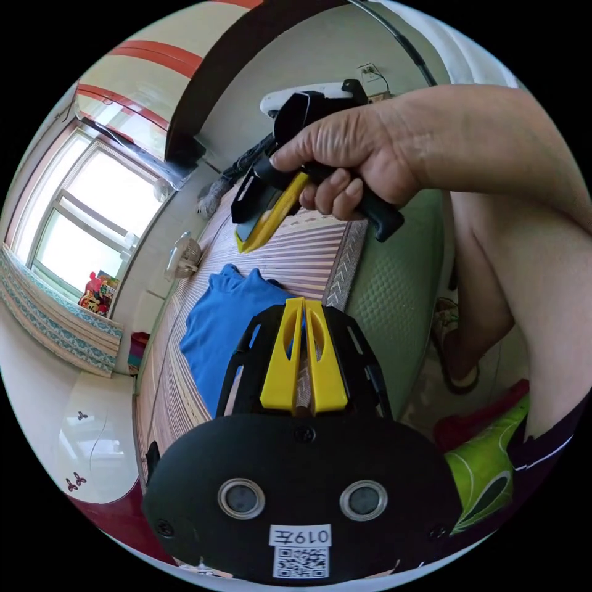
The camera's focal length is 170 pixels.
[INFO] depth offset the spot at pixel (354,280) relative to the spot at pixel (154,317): -5.4 feet
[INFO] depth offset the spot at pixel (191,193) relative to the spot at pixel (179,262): 2.7 feet
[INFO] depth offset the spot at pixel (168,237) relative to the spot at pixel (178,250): 2.7 feet
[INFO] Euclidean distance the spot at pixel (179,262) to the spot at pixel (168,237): 4.4 feet
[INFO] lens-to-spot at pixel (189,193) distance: 6.2 feet
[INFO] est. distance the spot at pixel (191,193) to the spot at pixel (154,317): 6.0 feet
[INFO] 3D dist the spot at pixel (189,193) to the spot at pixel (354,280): 9.2 feet
